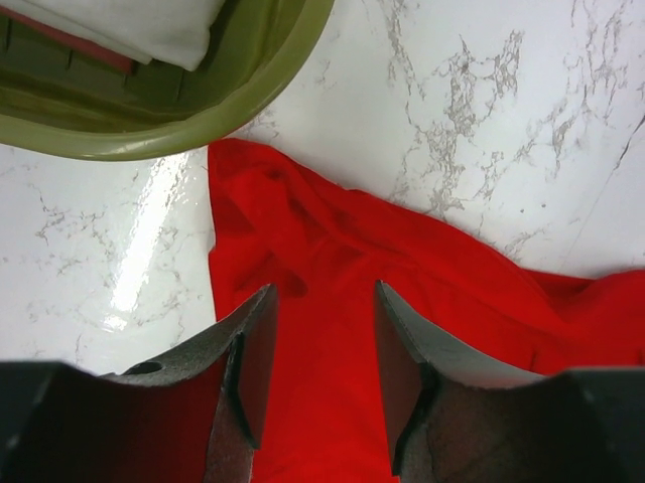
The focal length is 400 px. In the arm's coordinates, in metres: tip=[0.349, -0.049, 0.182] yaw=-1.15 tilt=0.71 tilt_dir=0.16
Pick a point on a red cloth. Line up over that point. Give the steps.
Red cloth: pixel (292, 230)
Going straight down, the gripper lands at: (281, 228)
Offset right in the picture ≈ 0.010 m
Offset up in the picture ≈ -0.003 m
Picture right, in the arm's axes = (cos(yaw), sin(yaw)) = (cos(-1.15), sin(-1.15)) = (0.408, -0.913)
Picture up, in the arm's axes = (-sin(yaw), cos(yaw)) = (0.913, 0.408)
Move = offset right × picture right + offset up × picture up = 0.010 × (0.408, -0.913) + (-0.003) × (0.913, 0.408) = (0.001, -0.010) m
New position = tip + move = (0.349, -0.049) + (0.001, -0.010) = (0.350, -0.059) m
Distance to move = √(0.001² + (-0.010)²) = 0.010 m
Lined up before moving (within 0.02 m)? 0.010 < 0.02, so yes
